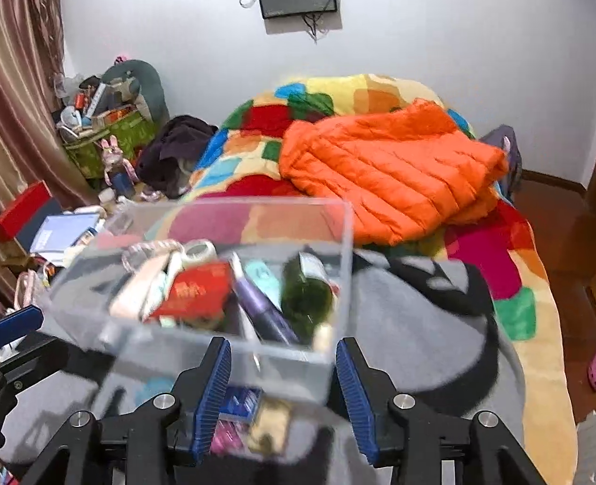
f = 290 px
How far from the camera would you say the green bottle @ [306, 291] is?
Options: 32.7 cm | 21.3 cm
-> 21.3 cm
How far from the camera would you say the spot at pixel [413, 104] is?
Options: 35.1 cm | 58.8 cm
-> 58.8 cm
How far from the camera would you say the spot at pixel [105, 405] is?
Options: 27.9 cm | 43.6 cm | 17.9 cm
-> 17.9 cm
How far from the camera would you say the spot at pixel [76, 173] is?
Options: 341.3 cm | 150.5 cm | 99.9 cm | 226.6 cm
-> 150.5 cm
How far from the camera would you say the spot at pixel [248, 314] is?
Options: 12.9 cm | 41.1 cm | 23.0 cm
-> 23.0 cm
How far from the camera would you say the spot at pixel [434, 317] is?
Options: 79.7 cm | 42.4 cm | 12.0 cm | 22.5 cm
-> 22.5 cm
